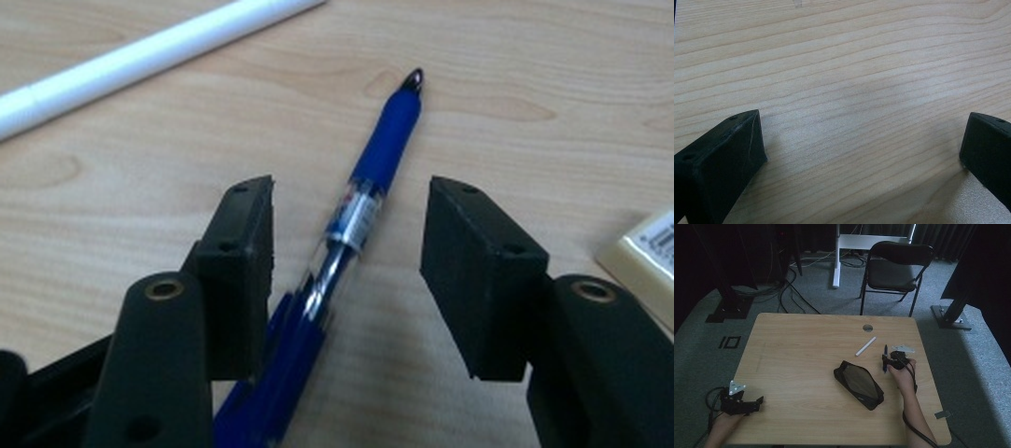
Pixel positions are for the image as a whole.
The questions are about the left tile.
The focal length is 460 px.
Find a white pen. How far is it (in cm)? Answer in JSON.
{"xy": [137, 51], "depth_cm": 16.2}
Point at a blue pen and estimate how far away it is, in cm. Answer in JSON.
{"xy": [363, 196], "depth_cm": 12.5}
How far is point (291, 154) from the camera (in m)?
0.147
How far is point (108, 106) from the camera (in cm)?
16.1
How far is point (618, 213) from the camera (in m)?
0.133
